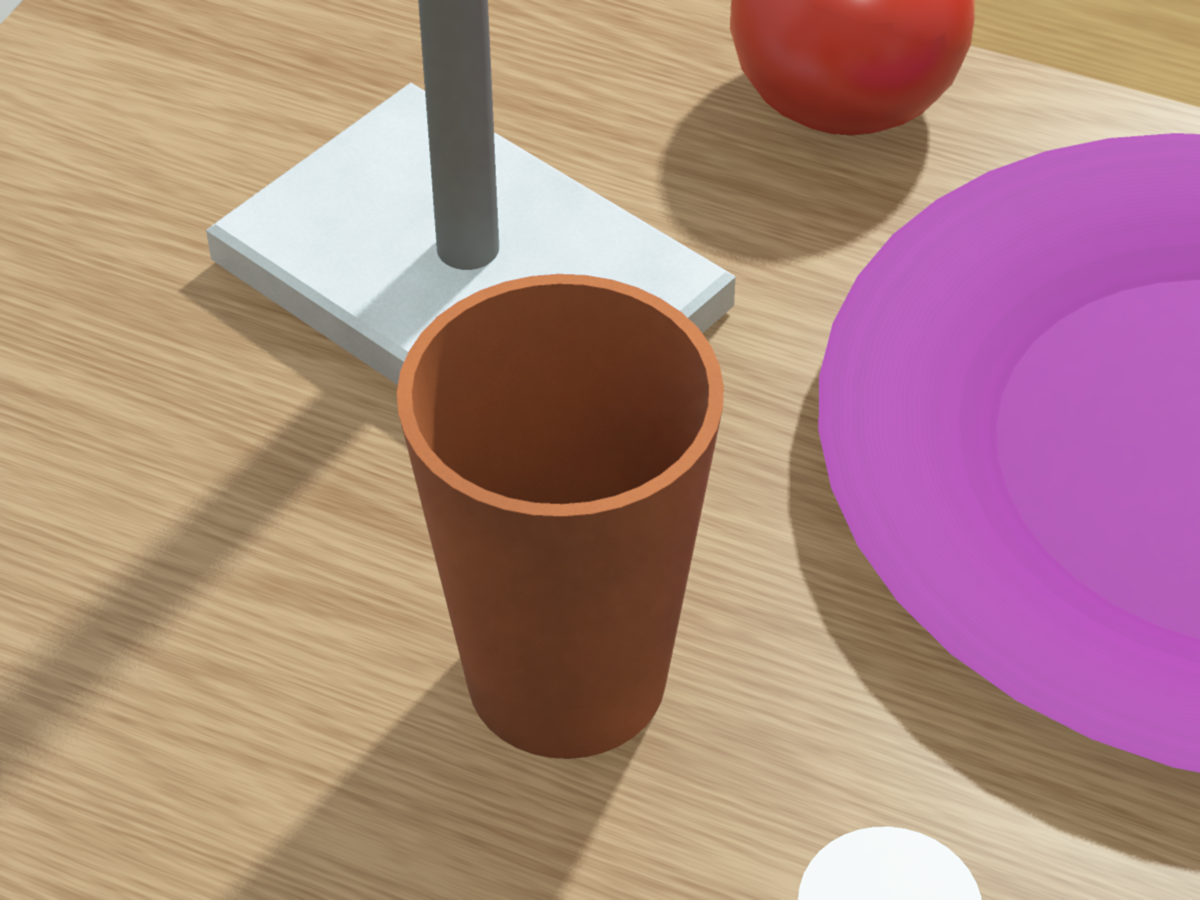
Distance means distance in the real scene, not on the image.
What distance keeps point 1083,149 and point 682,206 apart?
111 mm

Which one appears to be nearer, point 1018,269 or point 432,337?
point 432,337

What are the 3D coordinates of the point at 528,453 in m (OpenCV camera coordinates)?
(-0.016, 0.001, 0.553)

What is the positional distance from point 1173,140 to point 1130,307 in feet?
0.186

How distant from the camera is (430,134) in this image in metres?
0.613

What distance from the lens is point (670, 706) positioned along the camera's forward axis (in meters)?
0.571

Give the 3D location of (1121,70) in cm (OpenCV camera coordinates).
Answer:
(42.4, -30.9, 200.3)

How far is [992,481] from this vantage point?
1.995 ft

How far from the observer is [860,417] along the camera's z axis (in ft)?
2.004

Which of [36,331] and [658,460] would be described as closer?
[658,460]

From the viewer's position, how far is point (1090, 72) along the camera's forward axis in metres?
2.002

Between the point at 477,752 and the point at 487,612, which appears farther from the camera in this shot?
the point at 477,752

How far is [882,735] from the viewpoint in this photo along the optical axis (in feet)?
1.855

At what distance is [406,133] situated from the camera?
67.8 centimetres

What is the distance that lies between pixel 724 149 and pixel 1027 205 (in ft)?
0.291

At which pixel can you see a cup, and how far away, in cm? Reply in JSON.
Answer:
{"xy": [562, 434], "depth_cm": 55.1}

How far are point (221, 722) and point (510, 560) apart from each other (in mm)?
108

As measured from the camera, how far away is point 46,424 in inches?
24.74
